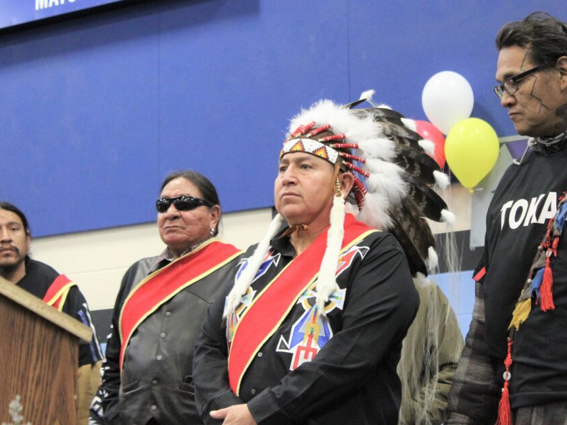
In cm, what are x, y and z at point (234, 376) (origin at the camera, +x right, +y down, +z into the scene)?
(-12, 41, 217)

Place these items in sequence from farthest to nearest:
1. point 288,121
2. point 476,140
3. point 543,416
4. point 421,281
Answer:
1. point 288,121
2. point 476,140
3. point 421,281
4. point 543,416

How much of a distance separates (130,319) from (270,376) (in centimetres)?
88

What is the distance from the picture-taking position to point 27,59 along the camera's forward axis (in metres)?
5.93

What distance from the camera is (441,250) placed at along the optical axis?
12.1ft

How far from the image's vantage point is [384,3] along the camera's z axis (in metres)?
4.73

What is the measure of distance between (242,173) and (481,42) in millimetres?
1515

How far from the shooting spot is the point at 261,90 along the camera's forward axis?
16.5 ft

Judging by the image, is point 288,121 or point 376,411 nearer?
point 376,411

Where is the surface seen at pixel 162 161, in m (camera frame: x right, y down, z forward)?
(-0.74, -0.31, 5.28)

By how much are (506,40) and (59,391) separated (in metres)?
1.28

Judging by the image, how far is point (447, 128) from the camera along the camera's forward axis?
14.0ft

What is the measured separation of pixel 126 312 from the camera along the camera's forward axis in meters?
2.88

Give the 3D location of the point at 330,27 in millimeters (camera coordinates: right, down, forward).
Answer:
(266, -1040, 4860)

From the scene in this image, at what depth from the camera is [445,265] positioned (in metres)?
3.73

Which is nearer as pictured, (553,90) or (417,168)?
(553,90)

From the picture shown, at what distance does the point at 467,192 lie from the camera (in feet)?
13.9

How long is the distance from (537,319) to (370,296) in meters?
0.44

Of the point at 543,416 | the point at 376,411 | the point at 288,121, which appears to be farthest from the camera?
the point at 288,121

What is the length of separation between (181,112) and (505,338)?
144 inches

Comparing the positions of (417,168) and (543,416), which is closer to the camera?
(543,416)

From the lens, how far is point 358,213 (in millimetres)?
2536

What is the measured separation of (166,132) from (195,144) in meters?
0.24
